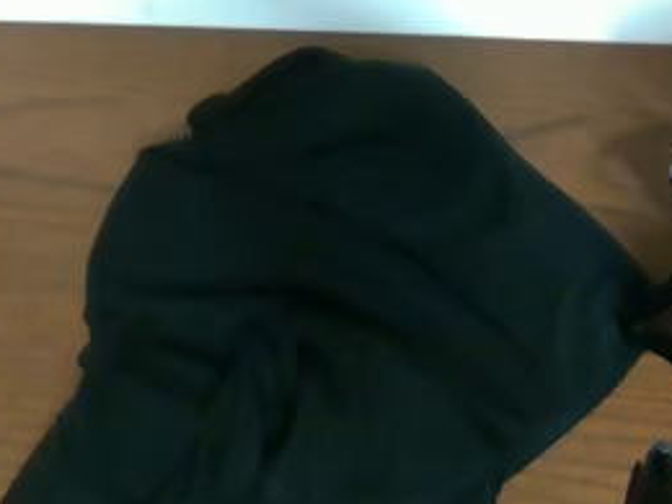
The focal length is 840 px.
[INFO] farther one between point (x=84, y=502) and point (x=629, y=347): point (x=629, y=347)
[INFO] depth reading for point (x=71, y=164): 56 centimetres
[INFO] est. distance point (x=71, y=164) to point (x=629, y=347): 38 centimetres
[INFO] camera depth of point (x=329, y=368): 47 centimetres
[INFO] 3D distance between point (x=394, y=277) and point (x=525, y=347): 9 centimetres
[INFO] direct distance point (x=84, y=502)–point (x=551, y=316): 30 centimetres
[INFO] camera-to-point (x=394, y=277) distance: 52 centimetres
